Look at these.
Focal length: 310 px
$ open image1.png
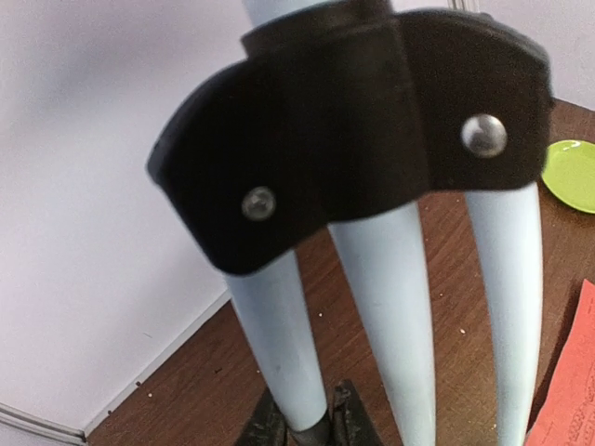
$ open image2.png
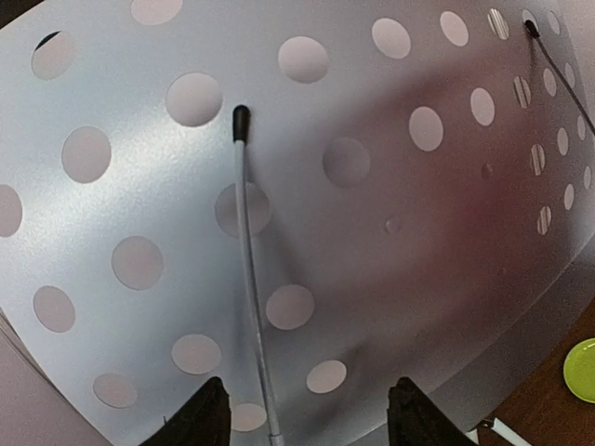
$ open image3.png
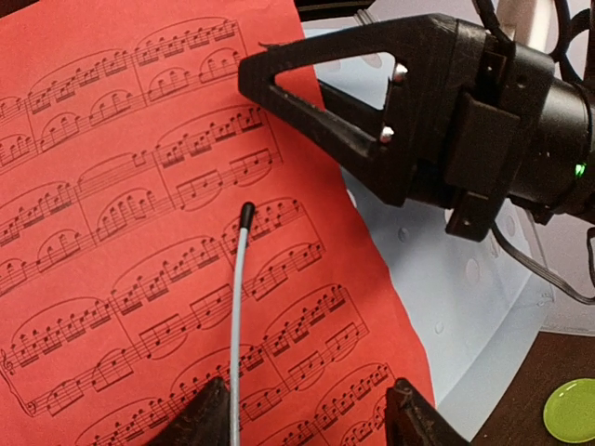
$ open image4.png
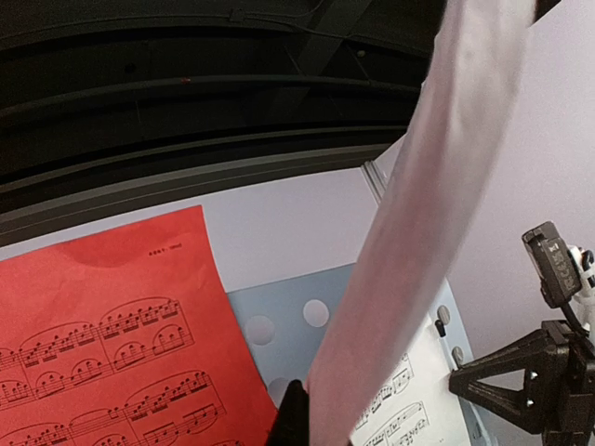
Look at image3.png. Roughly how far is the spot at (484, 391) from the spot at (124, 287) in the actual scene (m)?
0.206
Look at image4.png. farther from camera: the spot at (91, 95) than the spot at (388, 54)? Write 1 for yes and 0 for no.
0
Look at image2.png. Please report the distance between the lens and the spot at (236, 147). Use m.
0.102
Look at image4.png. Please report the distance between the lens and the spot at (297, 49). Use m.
2.111
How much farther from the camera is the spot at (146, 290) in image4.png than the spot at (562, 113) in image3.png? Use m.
0.076
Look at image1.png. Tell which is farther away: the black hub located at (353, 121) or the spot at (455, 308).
spot at (455, 308)
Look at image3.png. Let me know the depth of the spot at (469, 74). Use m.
0.075
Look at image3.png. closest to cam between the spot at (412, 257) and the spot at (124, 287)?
spot at (124, 287)
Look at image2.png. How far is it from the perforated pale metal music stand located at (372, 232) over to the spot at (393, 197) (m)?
0.018
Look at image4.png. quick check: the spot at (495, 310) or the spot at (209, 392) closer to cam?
spot at (209, 392)
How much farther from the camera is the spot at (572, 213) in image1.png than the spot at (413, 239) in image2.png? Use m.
0.184
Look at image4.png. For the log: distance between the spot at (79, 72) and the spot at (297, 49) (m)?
1.668
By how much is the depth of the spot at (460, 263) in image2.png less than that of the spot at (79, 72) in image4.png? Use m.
1.534
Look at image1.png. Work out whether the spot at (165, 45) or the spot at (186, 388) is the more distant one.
spot at (186, 388)
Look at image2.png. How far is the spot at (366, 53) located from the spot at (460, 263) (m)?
0.112
